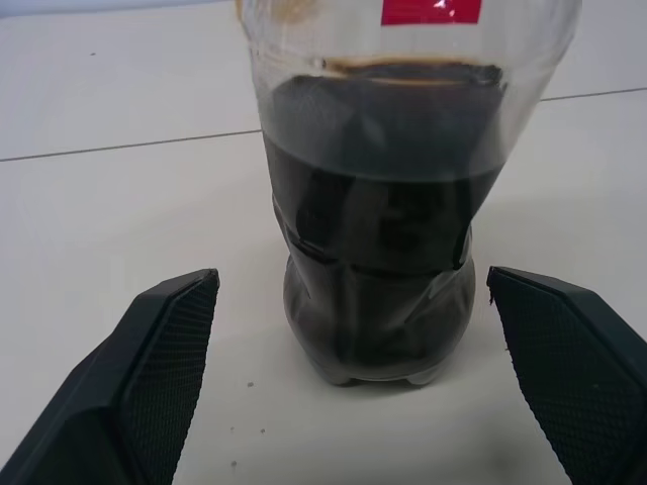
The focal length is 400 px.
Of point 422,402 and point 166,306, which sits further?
point 422,402

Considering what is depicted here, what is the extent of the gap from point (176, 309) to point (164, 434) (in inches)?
0.85

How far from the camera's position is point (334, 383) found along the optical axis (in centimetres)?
12.9

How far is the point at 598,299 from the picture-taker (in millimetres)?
74

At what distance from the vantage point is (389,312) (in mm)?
96

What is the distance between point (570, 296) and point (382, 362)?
0.05 meters

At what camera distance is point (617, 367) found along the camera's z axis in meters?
0.06

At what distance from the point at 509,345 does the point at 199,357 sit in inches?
2.80

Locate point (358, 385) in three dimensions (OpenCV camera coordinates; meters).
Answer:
(0.011, 0.046, 0.130)

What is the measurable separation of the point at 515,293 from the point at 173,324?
0.07 m

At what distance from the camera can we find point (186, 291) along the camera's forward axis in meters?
0.08

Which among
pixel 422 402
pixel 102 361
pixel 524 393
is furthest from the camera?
pixel 422 402

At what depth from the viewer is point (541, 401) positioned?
80 millimetres

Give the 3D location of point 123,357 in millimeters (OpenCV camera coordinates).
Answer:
(-31, 18, 62)

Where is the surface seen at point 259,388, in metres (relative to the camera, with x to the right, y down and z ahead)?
(-0.021, 0.047, 0.128)

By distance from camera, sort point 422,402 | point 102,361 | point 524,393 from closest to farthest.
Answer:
point 102,361, point 524,393, point 422,402

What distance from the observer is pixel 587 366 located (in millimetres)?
65

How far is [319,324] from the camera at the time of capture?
105 mm

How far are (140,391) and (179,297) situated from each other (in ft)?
0.07

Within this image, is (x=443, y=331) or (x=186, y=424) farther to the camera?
(x=443, y=331)

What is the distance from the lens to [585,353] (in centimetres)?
6.6

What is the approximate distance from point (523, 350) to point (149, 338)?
76 millimetres
